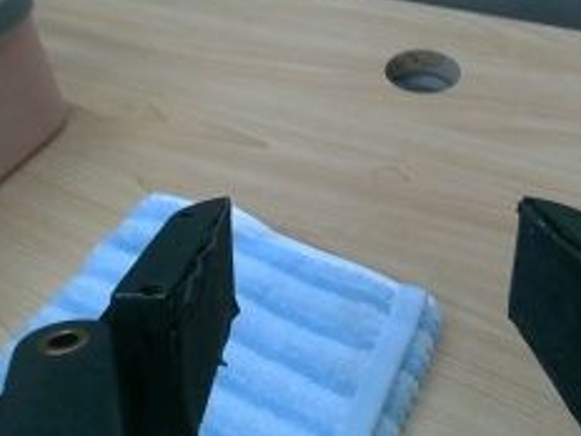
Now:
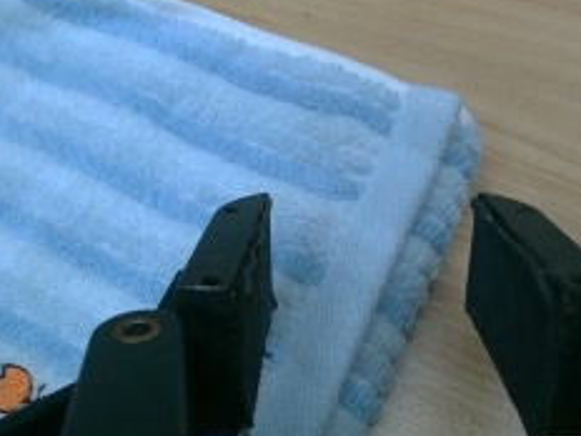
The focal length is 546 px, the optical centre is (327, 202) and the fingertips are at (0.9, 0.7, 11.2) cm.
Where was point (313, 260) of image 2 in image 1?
[349, 383]
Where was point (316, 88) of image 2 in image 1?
[348, 285]
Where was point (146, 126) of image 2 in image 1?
[253, 305]
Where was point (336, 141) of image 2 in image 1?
[360, 316]
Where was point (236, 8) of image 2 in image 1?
[295, 225]
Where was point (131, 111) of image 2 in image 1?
[244, 297]
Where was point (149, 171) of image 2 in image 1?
[255, 331]
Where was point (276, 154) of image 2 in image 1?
[326, 322]
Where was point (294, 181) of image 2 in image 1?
[337, 338]
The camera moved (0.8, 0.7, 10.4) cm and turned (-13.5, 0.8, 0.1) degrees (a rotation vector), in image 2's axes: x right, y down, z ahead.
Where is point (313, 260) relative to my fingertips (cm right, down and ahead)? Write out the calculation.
Same point in image 1: (349, 383)
Lens distortion: small
Without the rotation = (349, 383) rotated by (13.5, -0.8, -0.1) degrees = (341, 248)
Disparity in x = 341 - 313 = 28 px
Pixels from centre = 341 - 327 = 14 px
Depth = (focal length × move right - pixels from centre × move ahead) / disparity = (546 × 0.8 - 14 × 10.4) / 28 = (436.8 - 145.6) / 28 = 291.2 / 28 = 10.4 cm
Right of the camera = (x - centre x) × depth / focal length = (313 - 327) × 10.4 / 546 = -0.3 cm
Down from the camera = (y - centre y) × depth / focal length = (260 - 202) × 10.4 / 546 = 1.1 cm
From the fingertips = (right, down, depth) - fingertips = (-0.3, 1.1, 10.4) - (0.9, 0.7, 11.2) = (-1.2, 0.4, -0.8) cm
If I closed now, would that point be between the fingertips? yes
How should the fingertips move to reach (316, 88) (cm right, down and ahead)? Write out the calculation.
Same point in image 1: (348, 285)
Lens distortion: small
Without the rotation = (348, 285) rotated by (13.5, -0.8, -0.1) degrees = (340, 156)
Disparity in y = 156 - 88 = 68 px
Pixels from centre = 156 - 202 = -46 px
Depth = (focal length × move down - pixels from centre × move ahead) / disparity = (546 × 0.7 - (-46) × 10.4) / 68 = (382.2 - (-478.4)) / 68 = 860.6 / 68 = 12.7 cm
Right of the camera = (x - centre x) × depth / focal length = (316 - 327) × 12.7 / 546 = -0.3 cm
Down from the camera = (y - centre y) × depth / focal length = (88 - 202) × 12.7 / 546 = -2.7 cm
From the fingertips = (right, down, depth) - fingertips = (-0.3, -2.7, 12.7) - (0.9, 0.7, 11.2) = (-1.2, -3.4, 1.5) cm
If I closed now, would that point be between the fingertips? no
